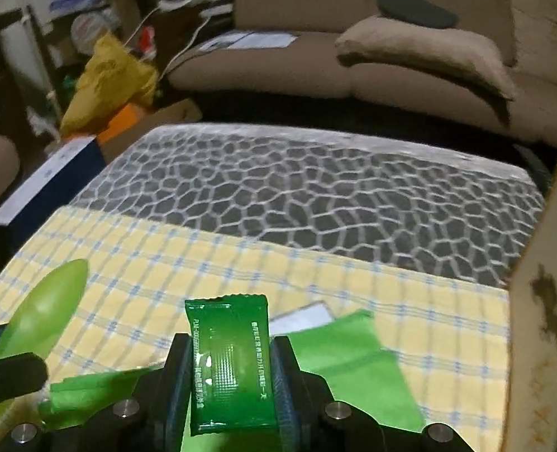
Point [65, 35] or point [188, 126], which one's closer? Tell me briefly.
Closer: point [188, 126]

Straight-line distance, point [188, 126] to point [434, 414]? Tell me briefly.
Roughly 57.4 cm.

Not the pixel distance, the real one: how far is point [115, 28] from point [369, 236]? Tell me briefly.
Roughly 156.0 cm.

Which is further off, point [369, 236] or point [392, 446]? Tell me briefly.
Probably point [369, 236].

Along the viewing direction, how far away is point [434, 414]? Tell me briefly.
22.0 cm or so.

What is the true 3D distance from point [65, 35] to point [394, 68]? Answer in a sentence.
That's roughly 151.3 cm.

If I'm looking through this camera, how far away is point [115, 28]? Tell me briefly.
129.0 cm, roughly.

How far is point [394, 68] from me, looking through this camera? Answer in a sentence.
That's 85.8 cm.

